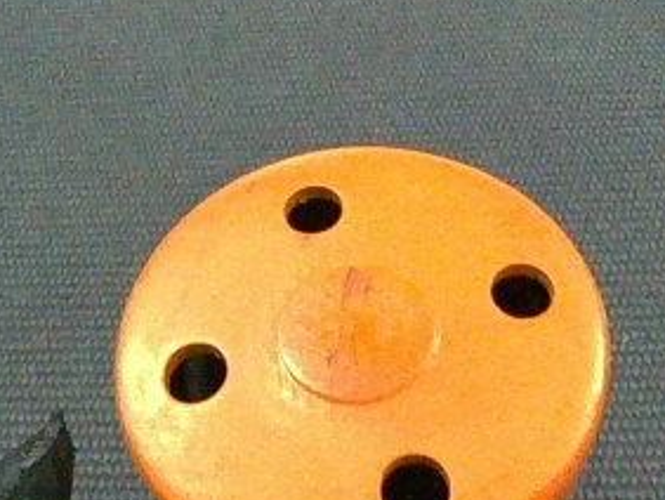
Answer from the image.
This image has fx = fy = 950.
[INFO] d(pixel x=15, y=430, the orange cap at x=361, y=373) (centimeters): 11
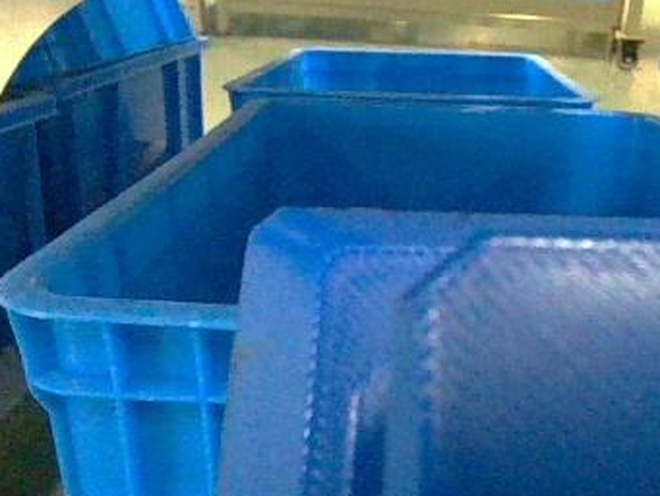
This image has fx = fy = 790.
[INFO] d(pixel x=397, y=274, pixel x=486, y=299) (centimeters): 2
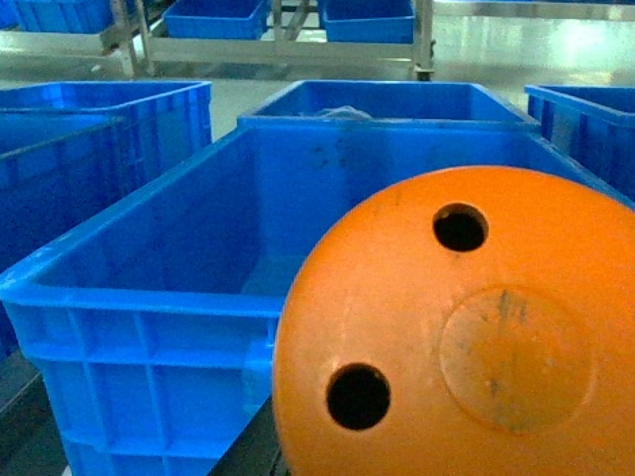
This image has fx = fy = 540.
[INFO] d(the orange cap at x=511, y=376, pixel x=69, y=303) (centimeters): 19
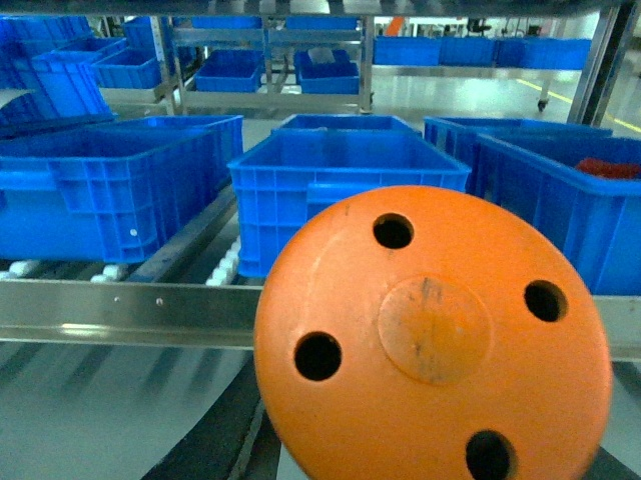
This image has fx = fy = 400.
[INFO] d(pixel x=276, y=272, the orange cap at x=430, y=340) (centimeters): 3
